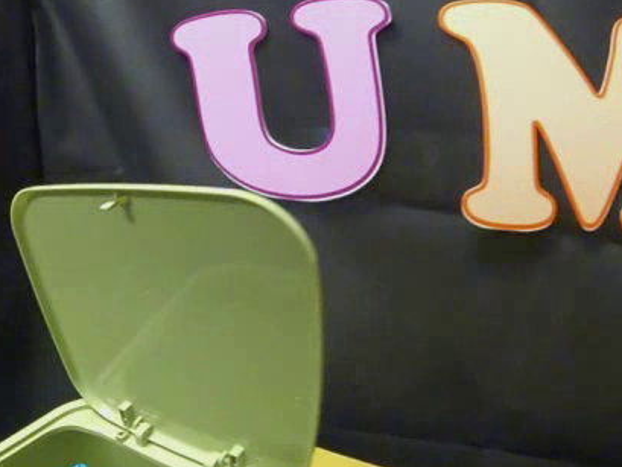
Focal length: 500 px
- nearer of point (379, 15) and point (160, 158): point (379, 15)
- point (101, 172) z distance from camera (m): 0.811
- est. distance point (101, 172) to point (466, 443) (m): 0.779
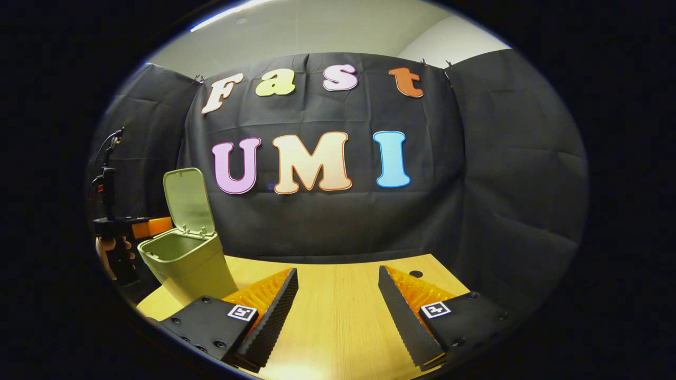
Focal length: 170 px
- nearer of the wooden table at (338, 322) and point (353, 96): wooden table at (338, 322)
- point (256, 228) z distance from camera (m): 0.829
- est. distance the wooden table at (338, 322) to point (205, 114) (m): 1.350
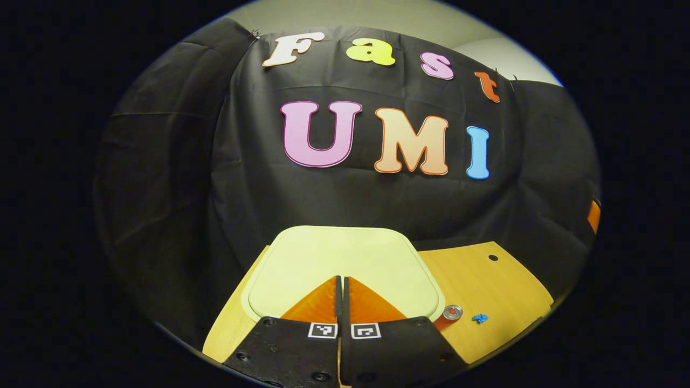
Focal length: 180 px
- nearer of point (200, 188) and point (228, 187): point (200, 188)
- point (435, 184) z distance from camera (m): 0.637
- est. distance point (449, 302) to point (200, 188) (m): 0.979
